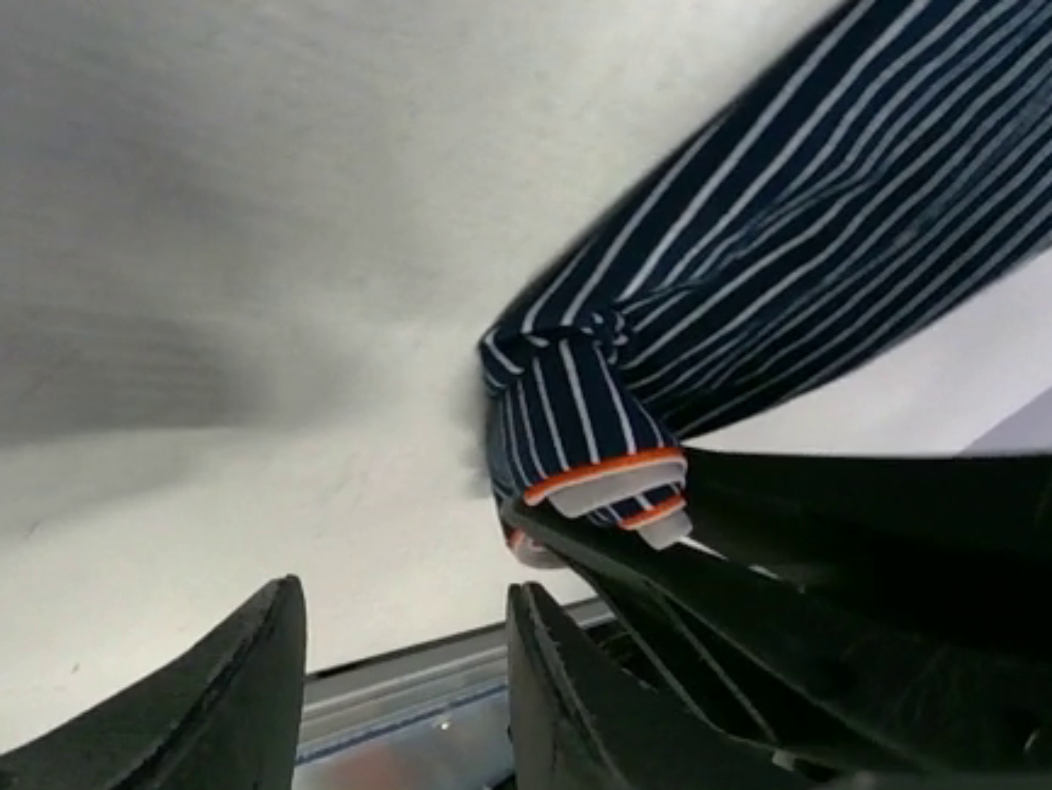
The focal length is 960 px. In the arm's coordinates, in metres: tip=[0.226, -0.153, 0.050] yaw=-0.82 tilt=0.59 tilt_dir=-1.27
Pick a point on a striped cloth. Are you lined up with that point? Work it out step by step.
Striped cloth: at (1026, 64)
Spot straight below the gripper: (293, 401)
Error right in the picture ≈ 0.147 m
Error up in the picture ≈ 0.016 m
Picture right, in the arm's axes = (cos(yaw), sin(yaw)) = (cos(-0.82), sin(-0.82)) = (0.682, -0.731)
Picture up, in the arm's axes = (-sin(yaw), cos(yaw)) = (0.731, 0.682)
Move = error right × picture right + error up × picture up = 0.147 × (0.682, -0.731) + 0.016 × (0.731, 0.682) = (0.112, -0.097) m
New position = tip + move = (0.226, -0.153) + (0.112, -0.097) = (0.338, -0.250) m
Distance to move = √(0.112² + (-0.097)²) = 0.148 m
Lined up (within 0.02 m)? 0.148 ≥ 0.02, so no
